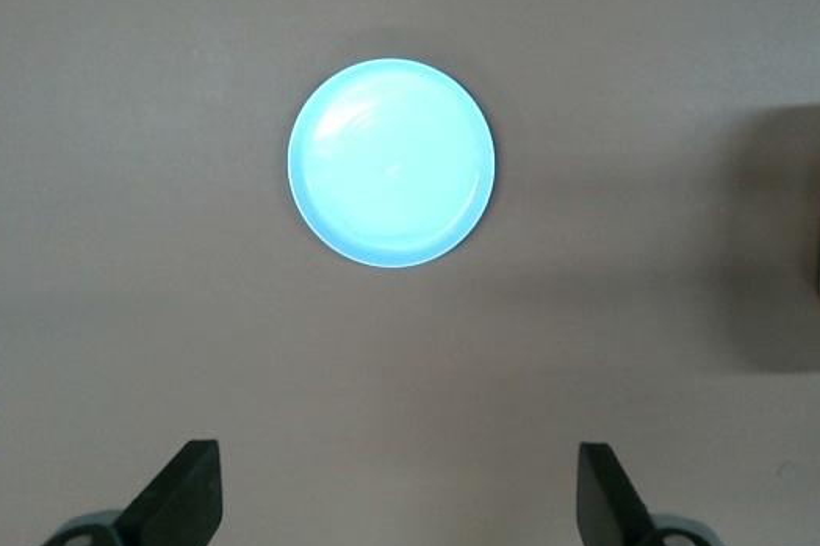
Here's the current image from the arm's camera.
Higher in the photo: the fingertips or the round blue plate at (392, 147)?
In the photo, the round blue plate at (392, 147) appears higher than the fingertips.
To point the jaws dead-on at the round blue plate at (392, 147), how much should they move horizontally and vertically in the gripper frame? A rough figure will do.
The gripper should go 3 centimetres to the left and 12 centimetres up.
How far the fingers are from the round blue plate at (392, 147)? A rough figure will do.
42 centimetres from the fingertips.
